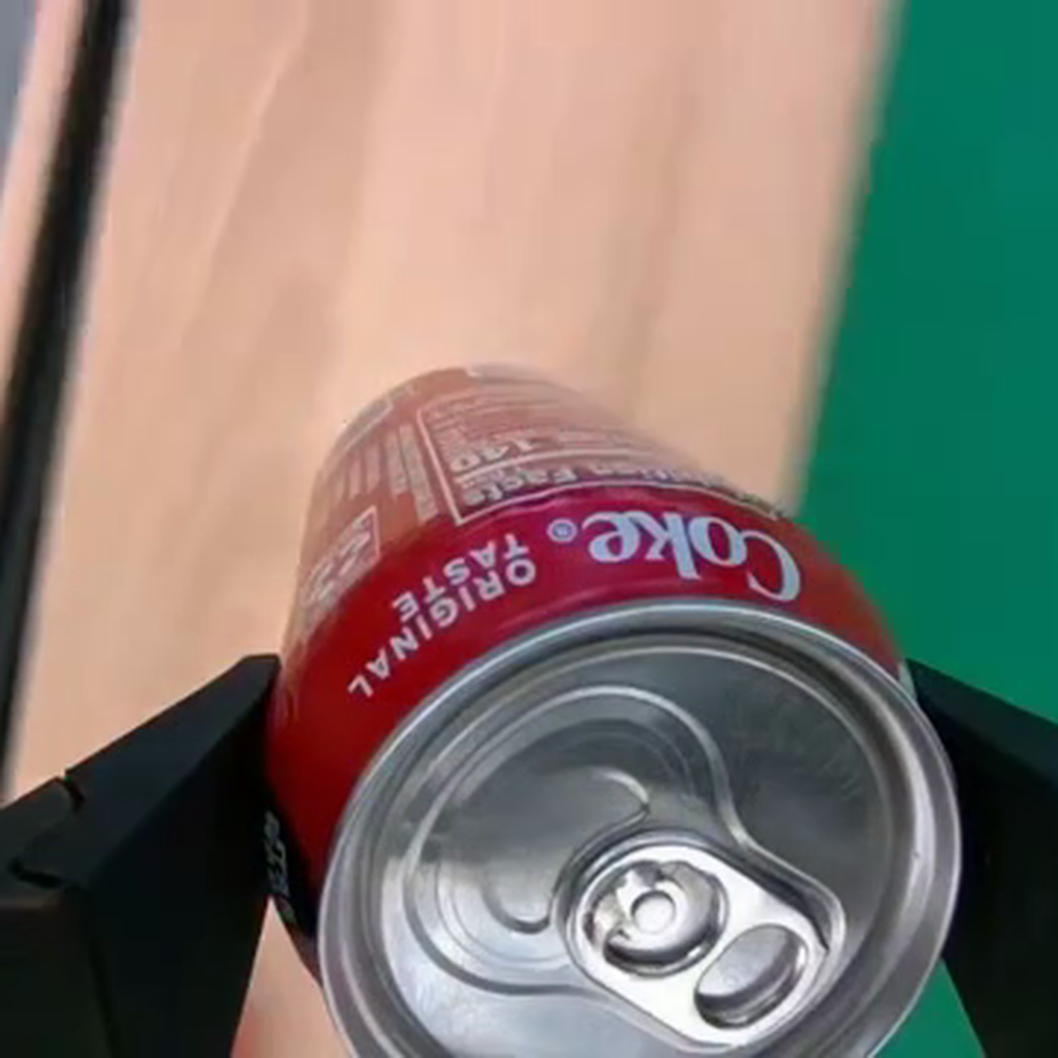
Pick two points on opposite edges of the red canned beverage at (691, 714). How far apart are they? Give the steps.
Real size: about 5.4 cm
Edge pixels: (274, 714), (918, 714)
Size in the image = 918 - 274 = 644 px
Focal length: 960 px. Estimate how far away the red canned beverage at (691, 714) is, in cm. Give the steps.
Distance from the camera = focal length * real size / size in the image = 960 * 5.4 / 644 = 8.0 cm
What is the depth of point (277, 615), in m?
0.243
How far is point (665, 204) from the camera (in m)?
0.237
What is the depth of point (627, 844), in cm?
7.4
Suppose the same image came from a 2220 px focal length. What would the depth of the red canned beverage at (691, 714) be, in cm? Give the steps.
Distance from the camera = focal length * real size / size in the image = 2220 * 5.4 / 644 = 18.6 cm
